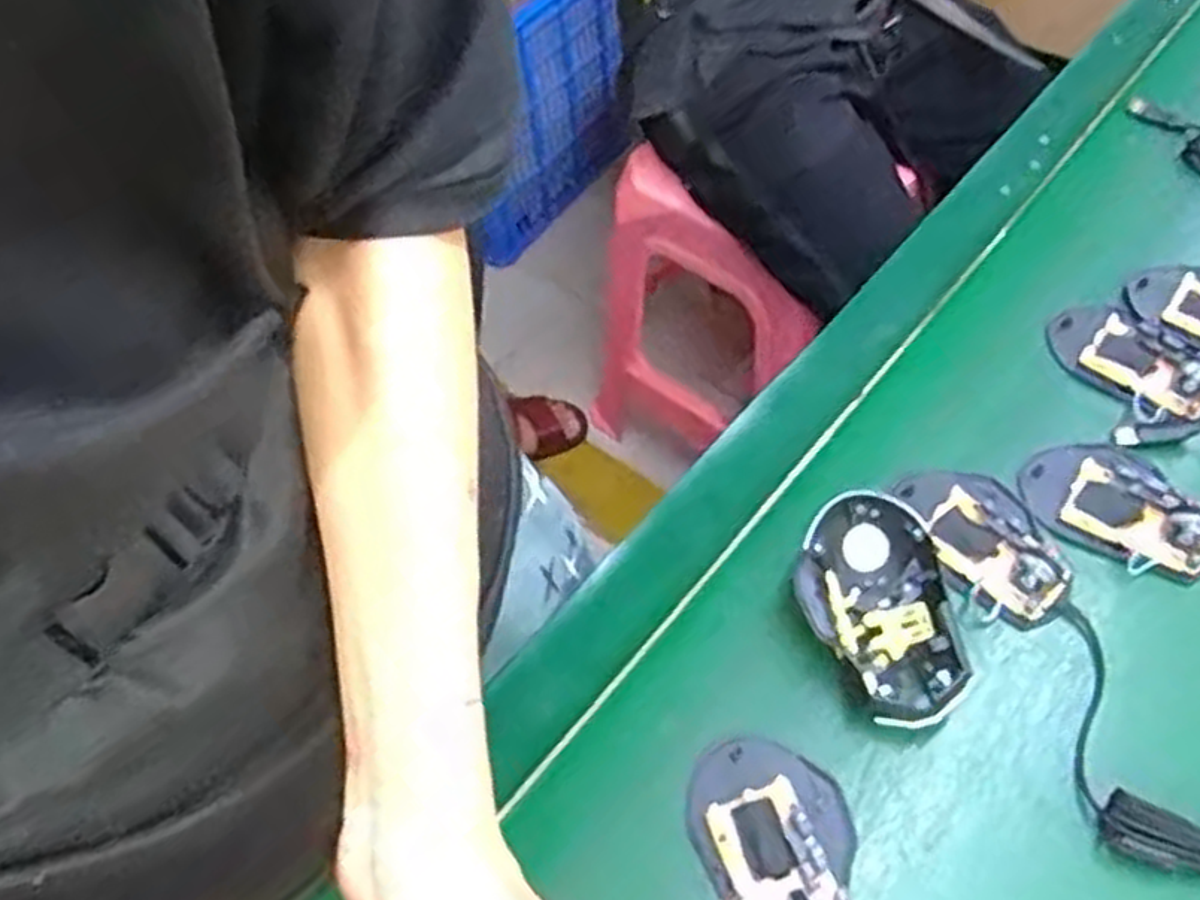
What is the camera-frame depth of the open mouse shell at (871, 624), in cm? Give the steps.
Opposite edges: (838, 496), (916, 730)
True size parallel to the image plane ~ 13.1 cm
Size in the image = sqrt((916 - 838)**2 + (730 - 496)**2) = 247 px
Focal length ~ 1050 px
Depth = focal length * true size / size in the image = 1050 * 13.1 / 247 = 55.7 cm
